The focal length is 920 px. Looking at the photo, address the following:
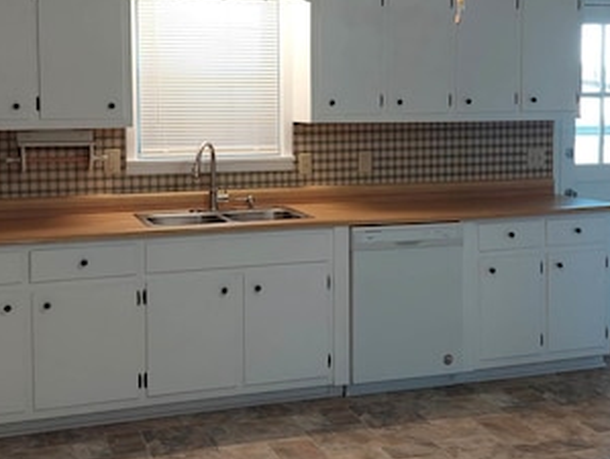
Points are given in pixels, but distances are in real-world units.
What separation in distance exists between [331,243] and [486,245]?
85 centimetres

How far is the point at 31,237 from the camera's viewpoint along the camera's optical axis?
398 cm

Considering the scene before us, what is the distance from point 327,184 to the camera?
5.06 meters

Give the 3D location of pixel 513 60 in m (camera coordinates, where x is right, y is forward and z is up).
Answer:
(1.16, 5.05, 0.95)

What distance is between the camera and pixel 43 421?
4.19 m

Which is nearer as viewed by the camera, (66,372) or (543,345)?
(66,372)

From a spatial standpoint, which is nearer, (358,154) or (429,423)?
(429,423)

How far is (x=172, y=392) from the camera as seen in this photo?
4332mm

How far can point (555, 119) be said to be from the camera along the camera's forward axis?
536cm

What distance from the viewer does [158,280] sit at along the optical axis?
13.8ft

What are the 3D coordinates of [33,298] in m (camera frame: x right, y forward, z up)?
(-1.18, 4.04, -0.30)

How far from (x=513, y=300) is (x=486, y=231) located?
41cm

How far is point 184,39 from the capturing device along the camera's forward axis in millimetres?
4761

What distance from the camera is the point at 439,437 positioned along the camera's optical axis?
13.6 ft

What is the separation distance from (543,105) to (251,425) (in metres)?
2.42

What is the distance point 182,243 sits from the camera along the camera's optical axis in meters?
4.24

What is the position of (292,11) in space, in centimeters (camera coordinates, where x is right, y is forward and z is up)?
(-7, 488, 118)

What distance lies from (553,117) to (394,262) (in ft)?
4.64

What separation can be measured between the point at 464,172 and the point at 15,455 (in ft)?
9.35

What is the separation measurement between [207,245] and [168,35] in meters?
1.20
